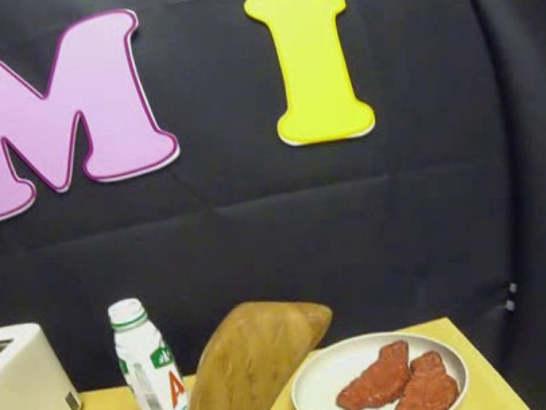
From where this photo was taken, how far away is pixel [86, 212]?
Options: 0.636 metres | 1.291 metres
0.636 metres
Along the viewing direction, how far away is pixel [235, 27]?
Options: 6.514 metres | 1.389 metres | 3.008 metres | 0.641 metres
0.641 metres
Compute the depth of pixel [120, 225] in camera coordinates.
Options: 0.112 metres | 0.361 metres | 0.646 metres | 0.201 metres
0.646 metres
